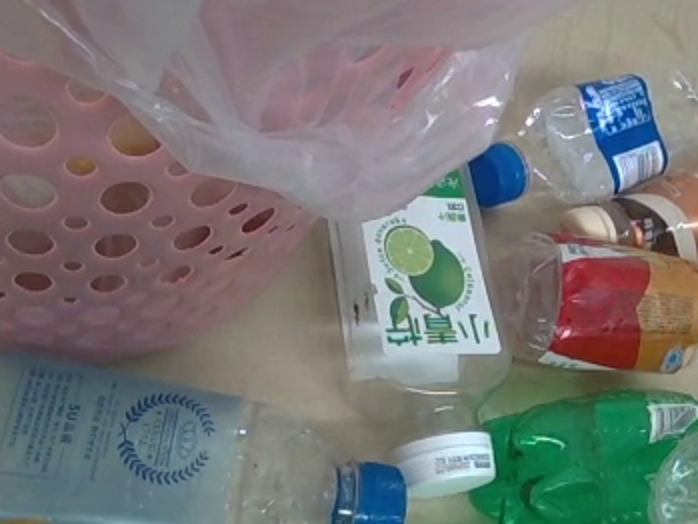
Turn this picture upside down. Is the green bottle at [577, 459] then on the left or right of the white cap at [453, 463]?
left

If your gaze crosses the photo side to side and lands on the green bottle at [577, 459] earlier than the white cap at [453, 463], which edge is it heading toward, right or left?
left

